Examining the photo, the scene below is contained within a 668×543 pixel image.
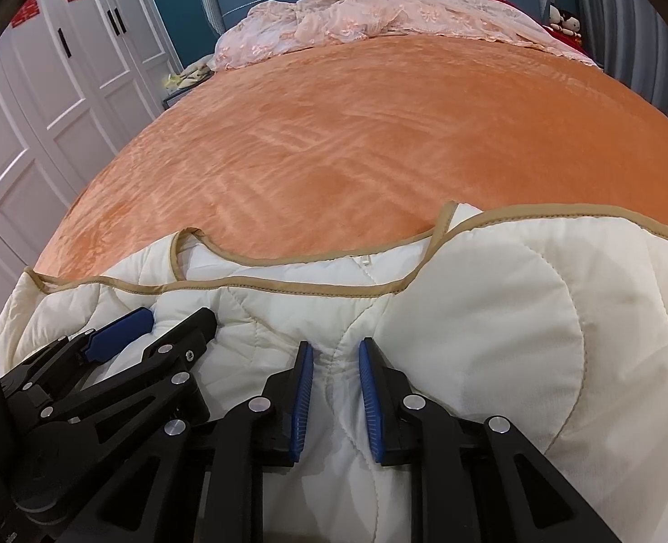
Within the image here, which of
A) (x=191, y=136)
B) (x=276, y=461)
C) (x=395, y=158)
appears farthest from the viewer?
(x=191, y=136)

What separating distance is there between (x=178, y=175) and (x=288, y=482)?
1.083 feet

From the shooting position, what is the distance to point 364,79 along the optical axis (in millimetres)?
360

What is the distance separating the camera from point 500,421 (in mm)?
60

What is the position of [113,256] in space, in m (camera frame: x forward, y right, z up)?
(0.221, -0.225, 0.018)

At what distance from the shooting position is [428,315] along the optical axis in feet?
0.32

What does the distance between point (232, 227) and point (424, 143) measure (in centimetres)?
16.6

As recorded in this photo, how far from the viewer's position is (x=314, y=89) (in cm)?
37.2

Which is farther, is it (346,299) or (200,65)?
(200,65)

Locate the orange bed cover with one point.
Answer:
(358, 136)

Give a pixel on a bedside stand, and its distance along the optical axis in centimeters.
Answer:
(178, 93), 122.4 centimeters

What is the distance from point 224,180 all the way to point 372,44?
0.77 m

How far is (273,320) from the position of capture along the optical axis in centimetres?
12.5

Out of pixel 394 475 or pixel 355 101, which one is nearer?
pixel 394 475

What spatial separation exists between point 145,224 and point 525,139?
37.7 cm

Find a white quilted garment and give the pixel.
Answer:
(494,318)

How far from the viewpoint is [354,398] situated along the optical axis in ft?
0.32

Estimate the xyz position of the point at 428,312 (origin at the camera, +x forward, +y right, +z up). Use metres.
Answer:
(0.097, 0.034, -0.015)

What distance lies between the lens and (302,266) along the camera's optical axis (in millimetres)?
142

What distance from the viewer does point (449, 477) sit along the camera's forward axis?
4.5 centimetres
